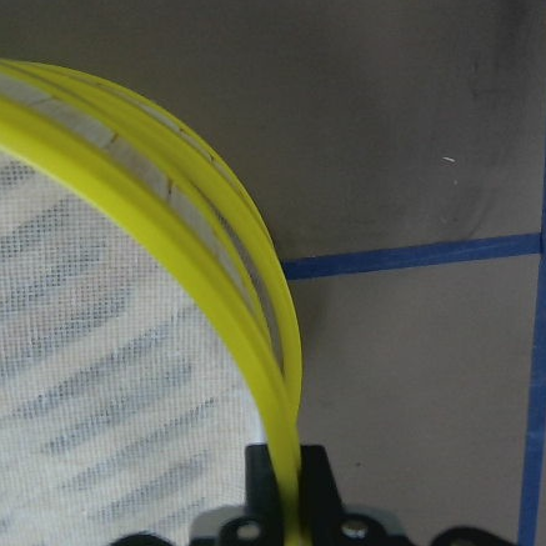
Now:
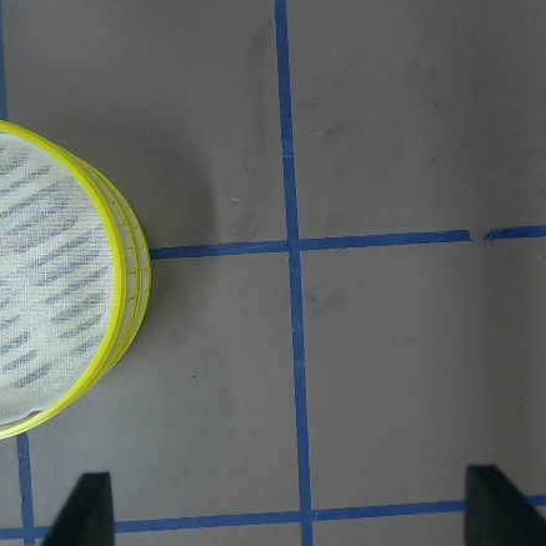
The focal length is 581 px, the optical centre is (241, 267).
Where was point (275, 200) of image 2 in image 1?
[526, 157]
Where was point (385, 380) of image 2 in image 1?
out of view
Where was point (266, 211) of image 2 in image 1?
[507, 180]
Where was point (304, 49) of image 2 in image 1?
out of view
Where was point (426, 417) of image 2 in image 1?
out of view
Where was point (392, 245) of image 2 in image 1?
out of view
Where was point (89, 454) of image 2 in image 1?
out of view
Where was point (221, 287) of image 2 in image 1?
[411, 322]
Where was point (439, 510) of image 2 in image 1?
out of view
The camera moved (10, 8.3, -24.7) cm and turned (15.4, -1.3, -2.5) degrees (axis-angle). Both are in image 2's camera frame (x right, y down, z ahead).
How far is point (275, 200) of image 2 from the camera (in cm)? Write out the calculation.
Same point in image 1: (526, 157)
Lens distortion: small
Without the rotation = (526, 157) rotated by (-15.4, 1.3, 2.5) degrees = (540, 327)
Parallax in x = 540 - 275 = 265 px
Pixels from centre = 540 - 241 = 299 px
Depth = (focal length × move right - pixels from centre × move ahead) / parallax = (581 × 10 - 299 × (-24.7)) / 265 = (5810 - (-7385.3)) / 265 = 13195.3 / 265 = 49.8 cm
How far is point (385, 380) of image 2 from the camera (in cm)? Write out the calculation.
Same point in image 1: out of view, so can't triangulate
Depth ≈ 50.6 cm
